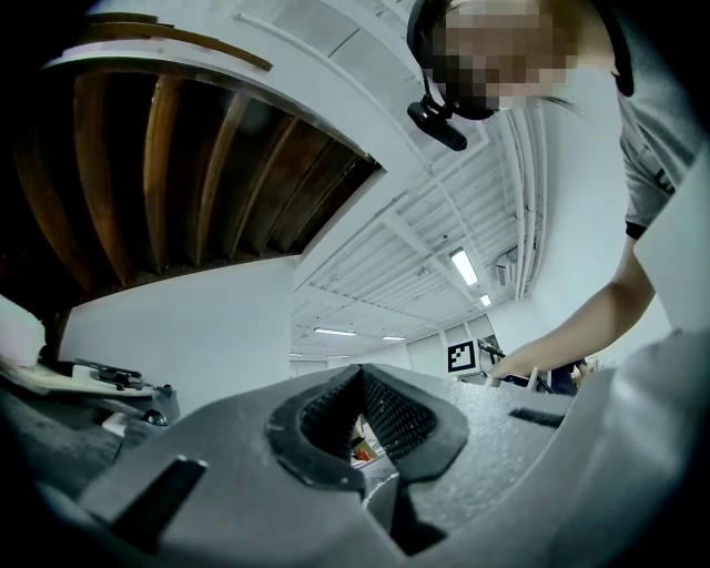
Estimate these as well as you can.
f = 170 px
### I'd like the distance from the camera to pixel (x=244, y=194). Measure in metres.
That's 0.798 m.

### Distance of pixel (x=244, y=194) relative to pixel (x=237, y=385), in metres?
Best guess: 1.286 m.

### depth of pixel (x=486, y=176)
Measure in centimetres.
About 132.5 cm from the camera.

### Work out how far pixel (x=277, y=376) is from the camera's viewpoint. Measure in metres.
1.239 m or so.

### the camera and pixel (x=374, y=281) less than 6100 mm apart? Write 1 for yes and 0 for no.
1

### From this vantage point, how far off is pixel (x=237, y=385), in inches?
The camera is 37.6 in from pixel (x=237, y=385).

